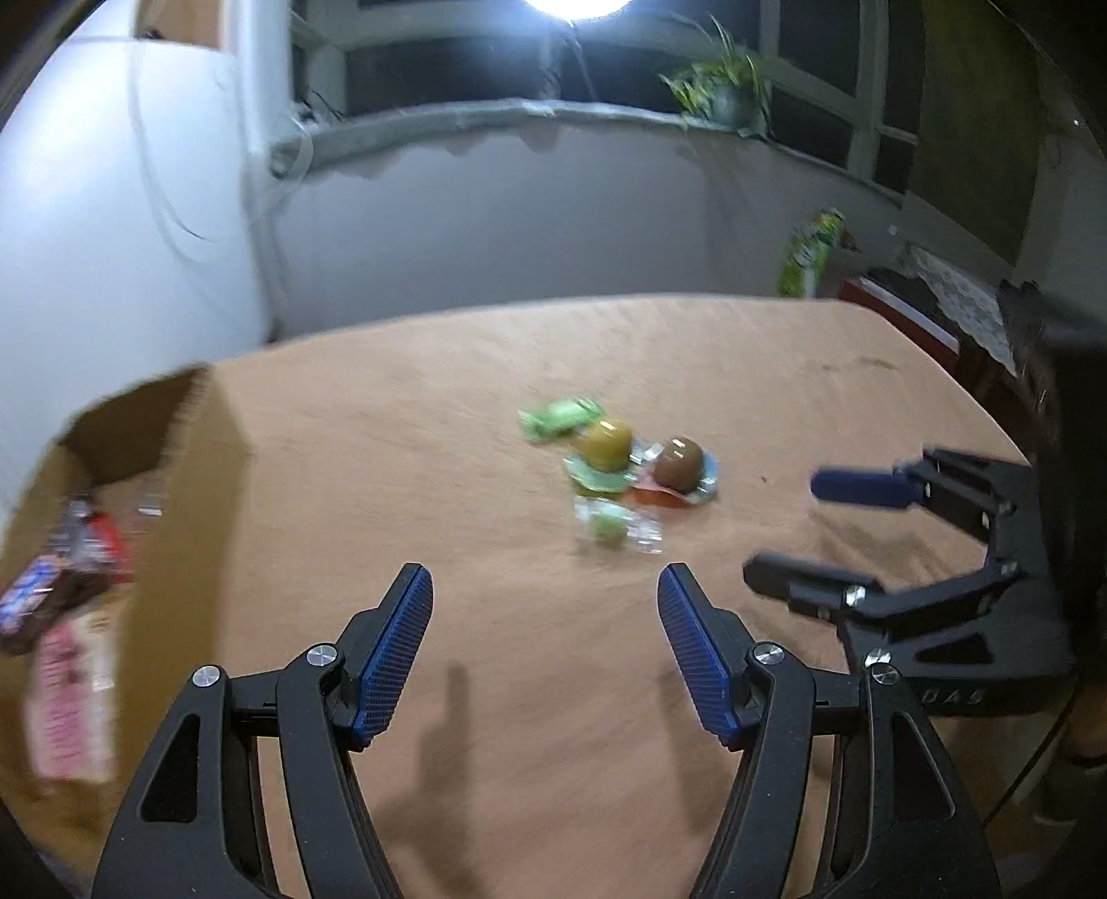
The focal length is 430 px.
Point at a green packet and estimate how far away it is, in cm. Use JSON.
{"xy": [544, 422], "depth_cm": 23.5}
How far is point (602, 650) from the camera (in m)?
0.147
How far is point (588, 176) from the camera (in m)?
0.625
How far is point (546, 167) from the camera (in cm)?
59.9
